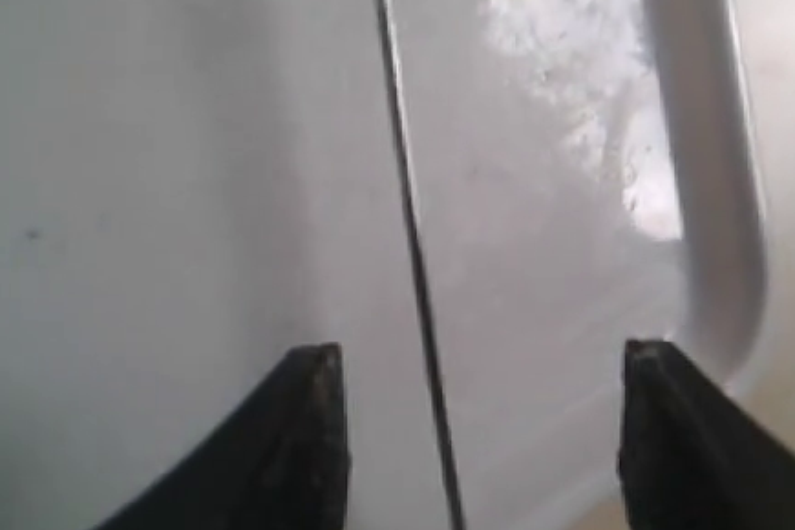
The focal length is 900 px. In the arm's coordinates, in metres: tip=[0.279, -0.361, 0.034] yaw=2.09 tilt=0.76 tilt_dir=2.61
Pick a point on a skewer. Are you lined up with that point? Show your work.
Skewer: at (410, 231)
Spot straight below the gripper: (323, 355)
Offset right in the image ≈ 0.018 m
Offset up in the image ≈ 0.020 m
Image right, in the arm's axes = (cos(yaw), sin(yaw)) = (cos(2.09), sin(2.09)) = (-0.496, 0.868)
Image up, in the arm's axes = (-sin(yaw), cos(yaw)) = (-0.868, -0.496)
Move = offset right * image right + offset up * image up = 0.018 * (-0.496, 0.868) + 0.020 * (-0.868, -0.496) = (-0.026, 0.006) m
New position = tip + move = (0.279, -0.361) + (-0.026, 0.006) = (0.253, -0.355) m
Length of the move = sqrt((-0.026)^2 + 0.006^2) = 0.027 m
Lined up (within 0.02 m)? 0.027 >= 0.02, so no
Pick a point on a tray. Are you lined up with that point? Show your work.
Tray: at (699, 137)
Spot straight below the gripper: (323, 355)
Offset right in the image ≈ 0.099 m
Offset up in the image ≈ 0.039 m
Image right, in the arm's axes = (cos(yaw), sin(yaw)) = (cos(2.09), sin(2.09)) = (-0.496, 0.868)
Image up, in the arm's axes = (-sin(yaw), cos(yaw)) = (-0.868, -0.496)
Move = offset right * image right + offset up * image up = 0.099 * (-0.496, 0.868) + 0.039 * (-0.868, -0.496) = (-0.083, 0.067) m
New position = tip + move = (0.279, -0.361) + (-0.083, 0.067) = (0.196, -0.294) m
Length of the move = sqrt((-0.083)^2 + 0.067^2) = 0.107 m
Lined up (within 0.02 m)? 0.107 >= 0.02, so no
